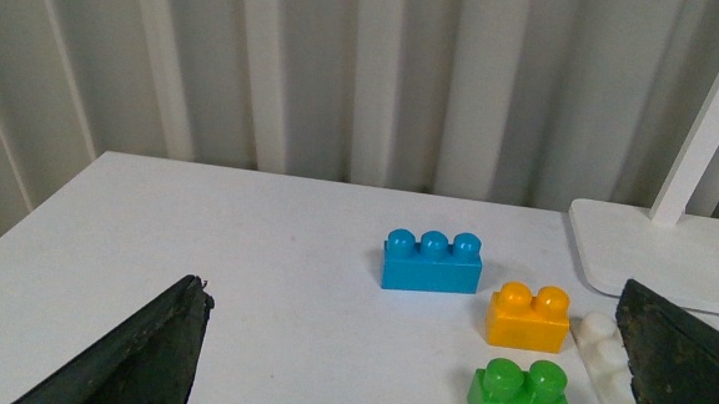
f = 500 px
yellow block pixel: (529, 316)
